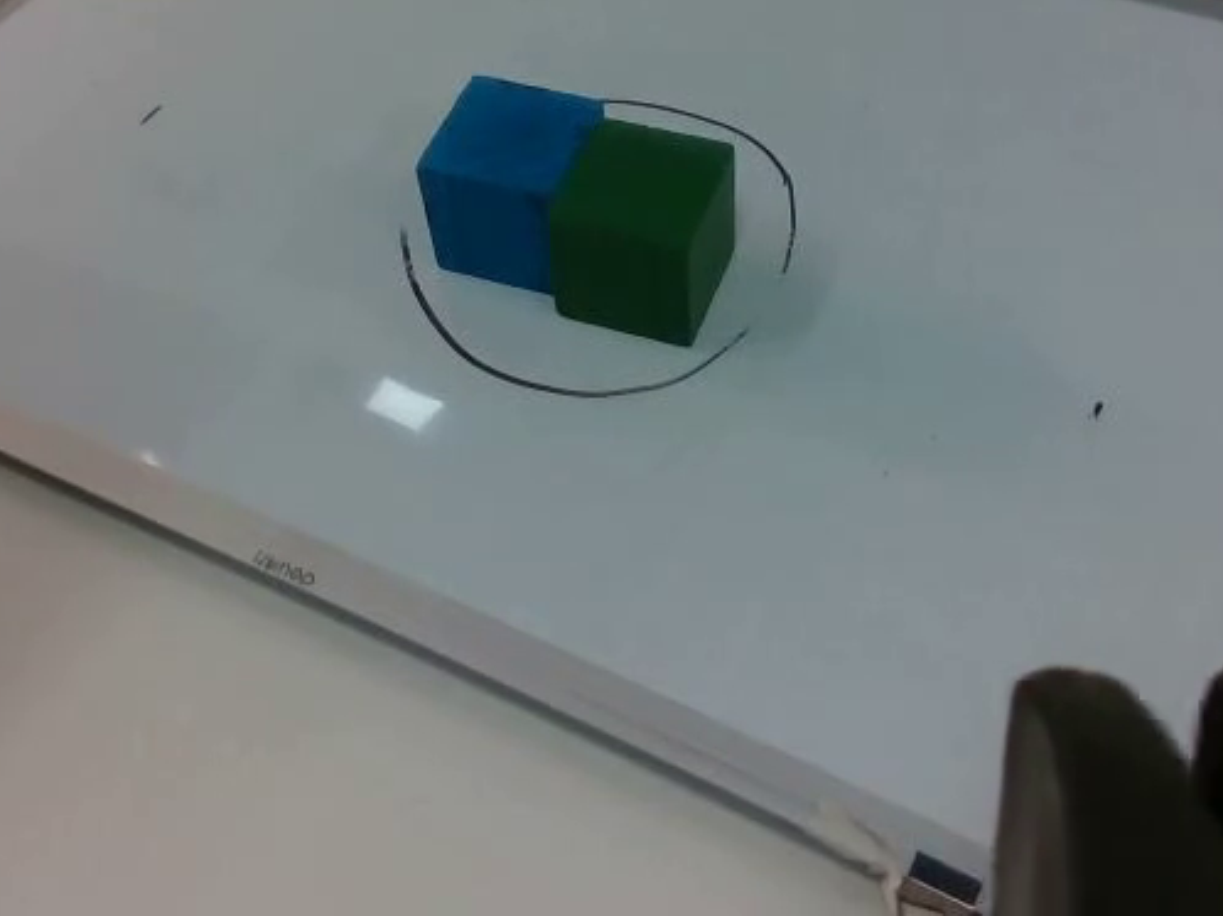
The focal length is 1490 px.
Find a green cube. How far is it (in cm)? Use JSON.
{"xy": [642, 229], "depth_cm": 45.9}
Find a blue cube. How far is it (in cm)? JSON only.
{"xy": [499, 155], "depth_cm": 48.5}
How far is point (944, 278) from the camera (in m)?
0.512
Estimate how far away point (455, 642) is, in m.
0.431
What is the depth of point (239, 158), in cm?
57.5
